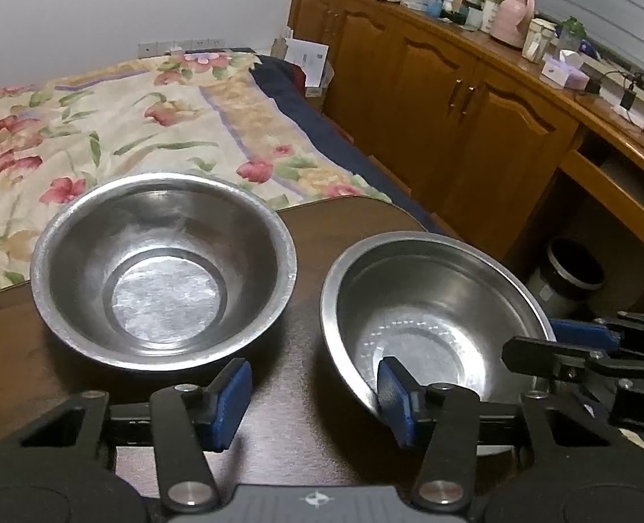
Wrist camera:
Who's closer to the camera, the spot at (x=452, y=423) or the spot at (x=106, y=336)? The spot at (x=452, y=423).
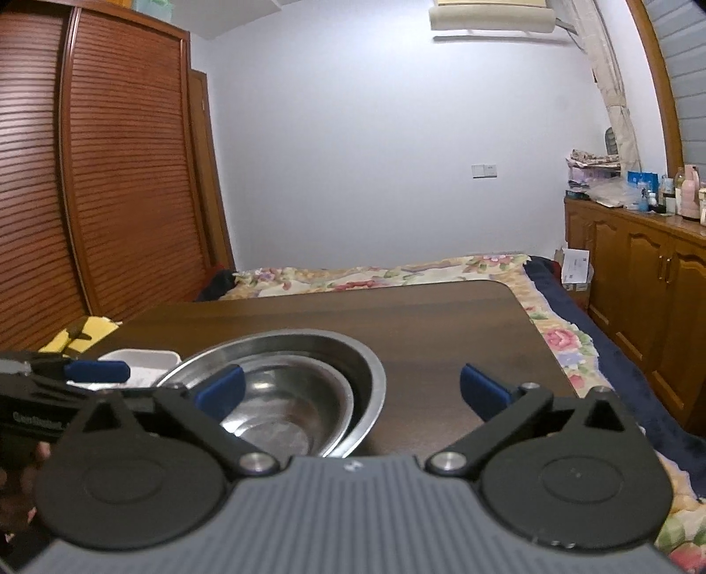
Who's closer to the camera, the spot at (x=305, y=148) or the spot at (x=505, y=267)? The spot at (x=505, y=267).
